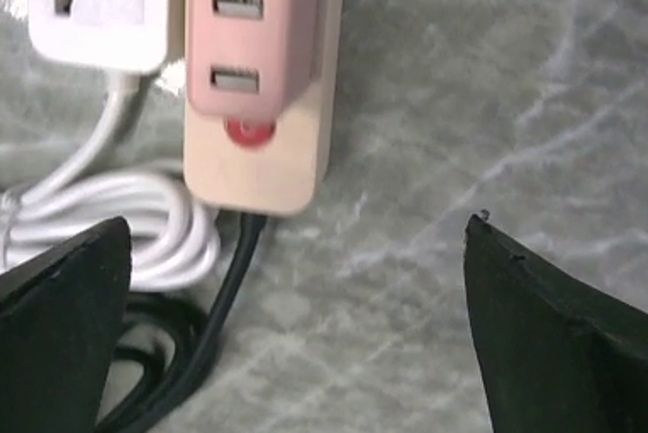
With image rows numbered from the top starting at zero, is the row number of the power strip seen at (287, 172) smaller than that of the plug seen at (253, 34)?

No.

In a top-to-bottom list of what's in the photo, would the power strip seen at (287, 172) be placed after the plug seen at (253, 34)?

Yes.

